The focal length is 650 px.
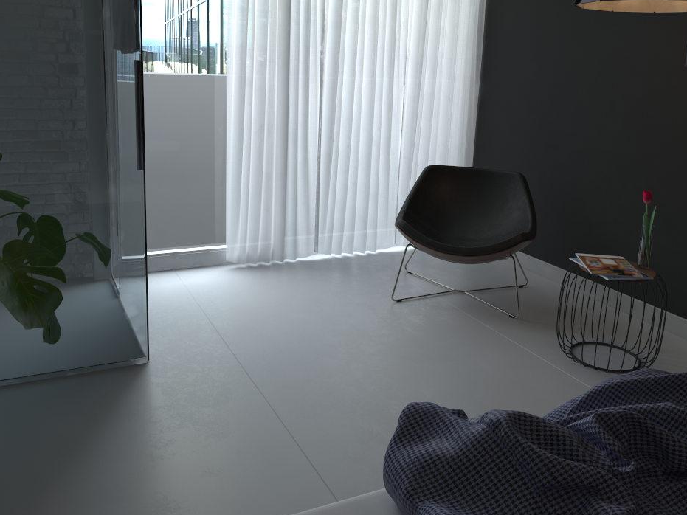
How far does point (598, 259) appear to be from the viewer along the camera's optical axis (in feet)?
9.95

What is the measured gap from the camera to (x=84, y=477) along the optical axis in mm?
2091

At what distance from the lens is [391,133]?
4372 millimetres

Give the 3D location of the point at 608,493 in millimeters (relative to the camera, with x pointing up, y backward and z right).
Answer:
(-400, -1149, 450)

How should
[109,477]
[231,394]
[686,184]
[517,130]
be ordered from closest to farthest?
[109,477] < [231,394] < [686,184] < [517,130]

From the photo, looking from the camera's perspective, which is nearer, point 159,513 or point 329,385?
point 159,513

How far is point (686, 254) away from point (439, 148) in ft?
6.01

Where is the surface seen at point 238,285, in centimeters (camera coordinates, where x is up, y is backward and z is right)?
(-16, -380, -61)

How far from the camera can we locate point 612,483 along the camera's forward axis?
115cm

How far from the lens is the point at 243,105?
3.79 meters

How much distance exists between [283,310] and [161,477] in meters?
1.45

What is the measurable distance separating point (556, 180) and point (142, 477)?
2.95 meters

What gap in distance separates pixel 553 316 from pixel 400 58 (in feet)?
6.30

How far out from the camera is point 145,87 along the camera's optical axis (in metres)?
3.69

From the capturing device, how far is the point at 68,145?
8.05 ft

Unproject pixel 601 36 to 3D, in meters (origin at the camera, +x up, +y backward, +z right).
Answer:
(1.24, -3.56, 1.44)

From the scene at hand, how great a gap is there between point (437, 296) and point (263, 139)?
4.59 feet

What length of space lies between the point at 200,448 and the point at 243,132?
2.10m

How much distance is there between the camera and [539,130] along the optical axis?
4.08 meters

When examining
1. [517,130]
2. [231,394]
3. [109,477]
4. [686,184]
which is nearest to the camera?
[109,477]

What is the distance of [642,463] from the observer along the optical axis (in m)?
1.30

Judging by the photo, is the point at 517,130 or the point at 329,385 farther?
the point at 517,130

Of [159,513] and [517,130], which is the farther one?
[517,130]
